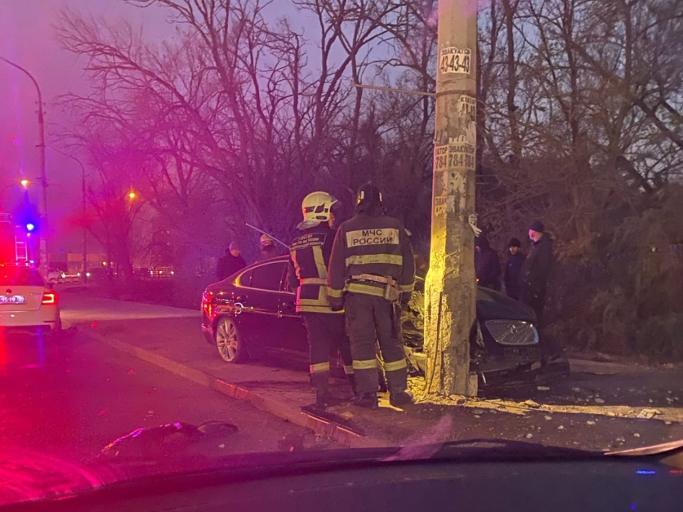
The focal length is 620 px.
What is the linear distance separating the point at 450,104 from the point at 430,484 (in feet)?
12.3

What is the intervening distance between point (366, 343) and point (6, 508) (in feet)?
11.0

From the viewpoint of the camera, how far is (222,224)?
20760mm

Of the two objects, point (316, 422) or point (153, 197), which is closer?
point (316, 422)

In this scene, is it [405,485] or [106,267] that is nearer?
[405,485]

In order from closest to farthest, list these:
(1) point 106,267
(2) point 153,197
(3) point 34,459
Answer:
(3) point 34,459 < (2) point 153,197 < (1) point 106,267

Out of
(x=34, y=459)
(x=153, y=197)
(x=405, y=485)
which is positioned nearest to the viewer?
(x=405, y=485)

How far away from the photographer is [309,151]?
1726cm

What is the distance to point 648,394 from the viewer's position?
6.12 metres

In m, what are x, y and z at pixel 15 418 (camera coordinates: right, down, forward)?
(-3.02, 1.51, 5.74)

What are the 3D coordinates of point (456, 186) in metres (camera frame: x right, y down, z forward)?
(1.01, -0.61, 5.47)

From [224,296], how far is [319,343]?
3061 mm

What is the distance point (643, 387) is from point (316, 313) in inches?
140

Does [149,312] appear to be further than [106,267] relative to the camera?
No

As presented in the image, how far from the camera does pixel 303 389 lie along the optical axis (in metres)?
6.50

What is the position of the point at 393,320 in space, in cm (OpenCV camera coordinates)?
(45, 56, 534)

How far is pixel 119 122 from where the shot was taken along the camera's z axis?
16.0 meters

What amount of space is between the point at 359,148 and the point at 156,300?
413 inches

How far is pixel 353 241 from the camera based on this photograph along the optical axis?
5258 mm

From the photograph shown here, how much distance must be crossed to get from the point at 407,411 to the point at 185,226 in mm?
18086

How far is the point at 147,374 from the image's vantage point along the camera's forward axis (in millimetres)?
8145

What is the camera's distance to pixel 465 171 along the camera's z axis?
215 inches

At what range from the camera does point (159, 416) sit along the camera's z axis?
232 inches
